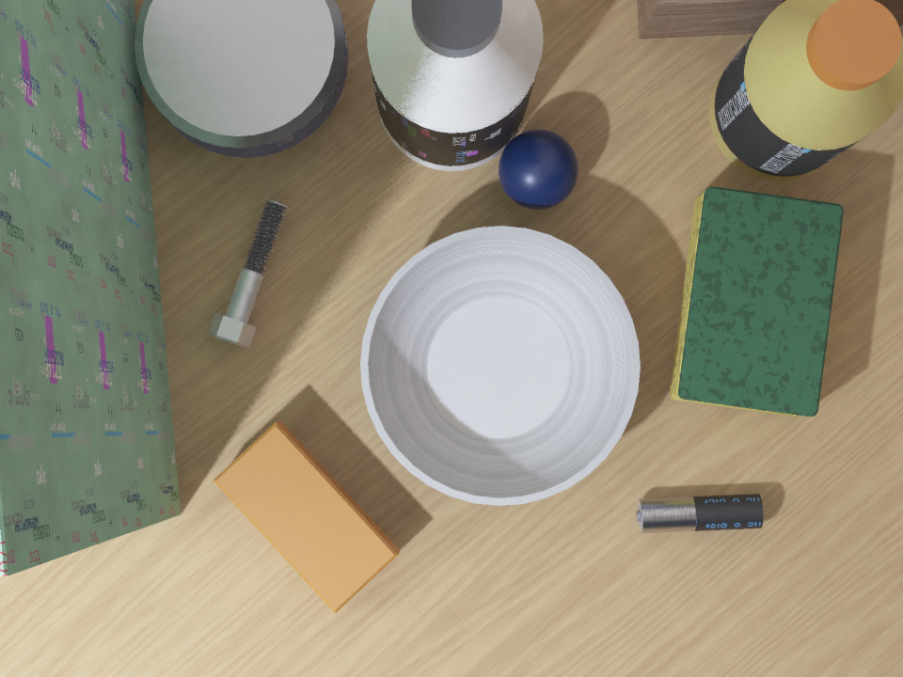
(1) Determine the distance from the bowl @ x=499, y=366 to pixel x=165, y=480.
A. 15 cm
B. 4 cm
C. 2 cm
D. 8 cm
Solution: A
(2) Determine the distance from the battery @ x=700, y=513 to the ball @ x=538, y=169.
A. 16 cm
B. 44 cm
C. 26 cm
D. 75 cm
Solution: A
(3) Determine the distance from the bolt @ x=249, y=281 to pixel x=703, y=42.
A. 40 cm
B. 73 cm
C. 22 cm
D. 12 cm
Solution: C
